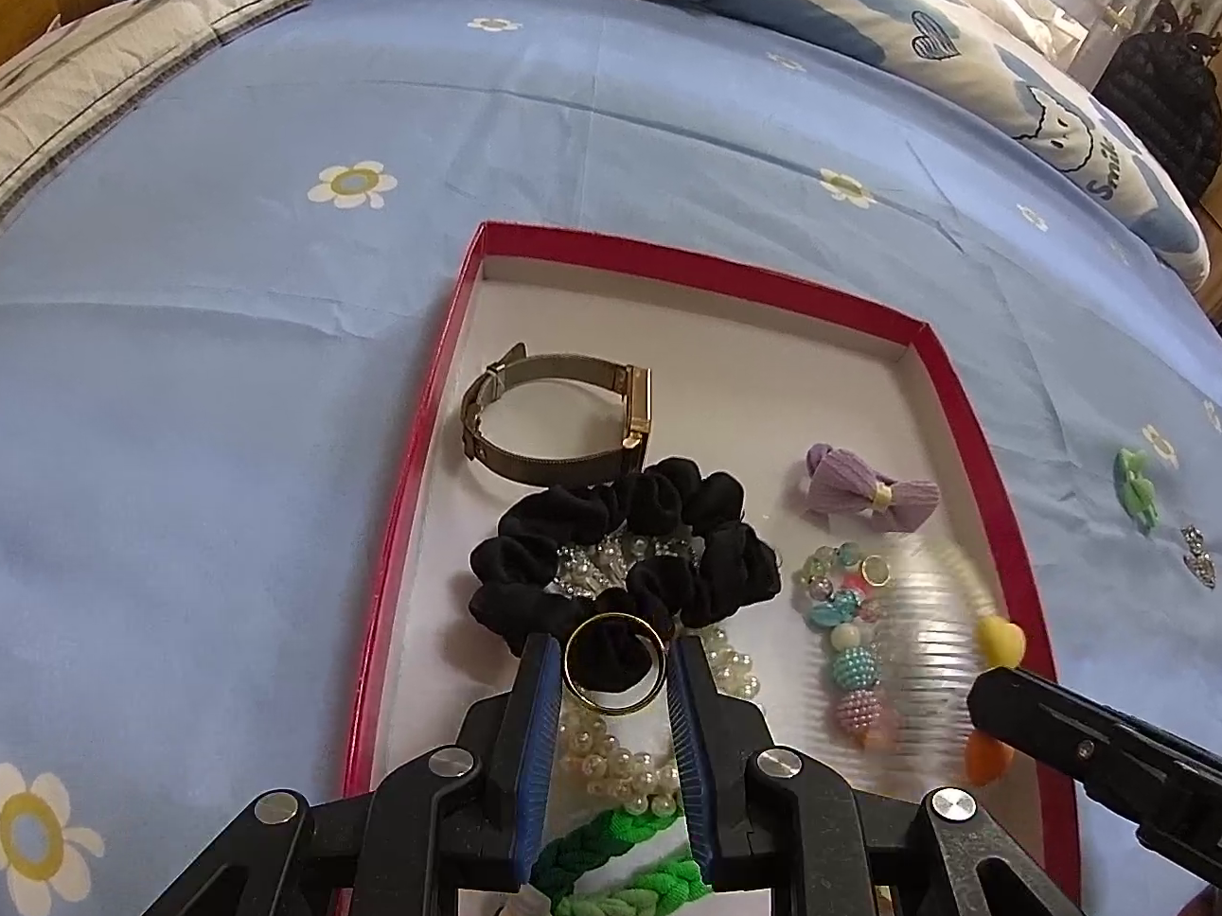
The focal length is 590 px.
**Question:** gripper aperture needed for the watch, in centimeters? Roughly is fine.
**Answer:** 6 cm

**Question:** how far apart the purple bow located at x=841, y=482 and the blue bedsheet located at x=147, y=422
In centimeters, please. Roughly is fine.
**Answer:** 25 cm

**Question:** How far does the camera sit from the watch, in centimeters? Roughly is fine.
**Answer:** 20 cm

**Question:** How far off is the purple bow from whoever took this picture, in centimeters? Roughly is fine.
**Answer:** 19 cm

